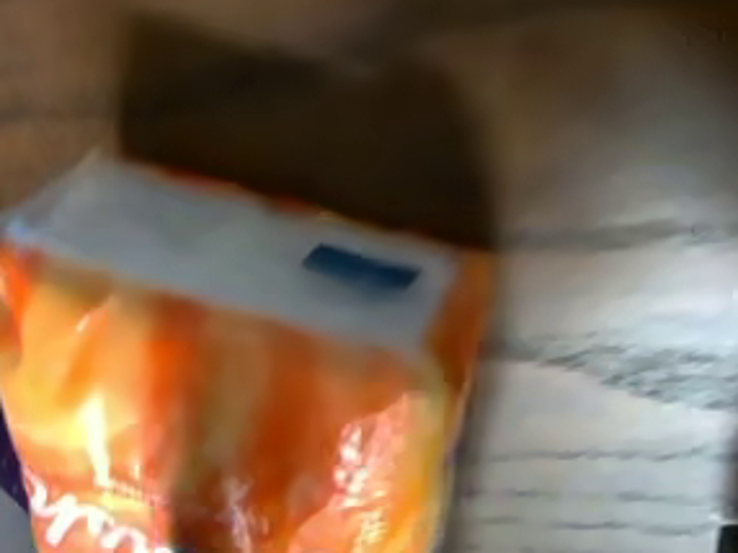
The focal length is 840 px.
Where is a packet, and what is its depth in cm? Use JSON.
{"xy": [233, 334], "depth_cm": 7.9}
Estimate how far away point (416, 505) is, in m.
0.083
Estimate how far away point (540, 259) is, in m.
0.091
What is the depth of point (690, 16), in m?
0.074
